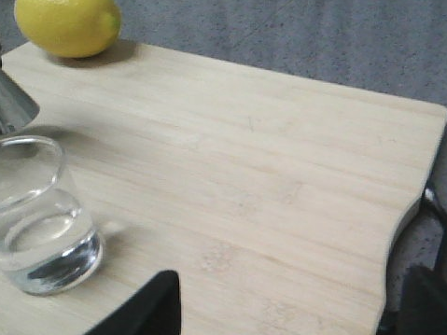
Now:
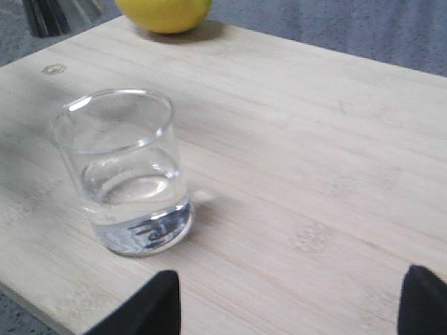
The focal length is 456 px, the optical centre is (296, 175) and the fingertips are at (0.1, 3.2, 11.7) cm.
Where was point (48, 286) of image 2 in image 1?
out of view
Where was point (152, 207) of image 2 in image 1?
[58, 248]
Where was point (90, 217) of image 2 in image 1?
[0, 265]
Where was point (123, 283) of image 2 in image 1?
[36, 321]
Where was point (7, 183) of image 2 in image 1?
out of view
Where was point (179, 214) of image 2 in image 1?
[87, 248]
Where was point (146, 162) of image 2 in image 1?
[49, 203]
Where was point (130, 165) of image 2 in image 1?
[32, 209]
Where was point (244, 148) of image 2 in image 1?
[154, 174]
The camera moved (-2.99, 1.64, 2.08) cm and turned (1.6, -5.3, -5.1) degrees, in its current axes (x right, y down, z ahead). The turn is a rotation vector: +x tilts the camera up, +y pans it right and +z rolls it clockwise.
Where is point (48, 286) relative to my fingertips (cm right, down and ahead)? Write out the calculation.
Match in image 1: out of view, so can't triangulate
Estimated depth ≈ 19.2 cm
Right of the camera ≈ -10.3 cm
Down from the camera ≈ 4.6 cm
From the fingertips = (right, down, depth) - fingertips = (-10.3, 4.6, 19.2) - (0.1, 3.2, 11.7) = (-10.4, 1.4, 7.5) cm
Between the fingers? no
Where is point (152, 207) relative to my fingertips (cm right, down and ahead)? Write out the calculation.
Match in image 1: (58, 248)
Lens distortion: small
Without the rotation = (58, 248) rotated by (-1.6, 5.3, 5.1) degrees = (103, 239)
Disparity in x = 103 - 152 = -49 px
Pixels from centre = 103 - 296 = -193 px
Depth = (focal length × move right - pixels from centre × move ahead) / disparity = (456 × (-2.99) - (-193) × 2.08) / (-49) = (-1363.44 - (-401.44)) / (-49) = -962 / (-49) = 19.6 cm
Right of the camera = (x - centre x) × depth / focal length = (152 - 296) × 19.6 / 456 = -6.2 cm
Down from the camera = (y - centre y) × depth / focal length = (207 - 175) × 19.6 / 456 = 1.4 cm
From the fingertips = (right, down, depth) - fingertips = (-6.2, 1.4, 19.6) - (0.1, 3.2, 11.7) = (-6.3, -1.8, 7.9) cm
Between the fingers? no
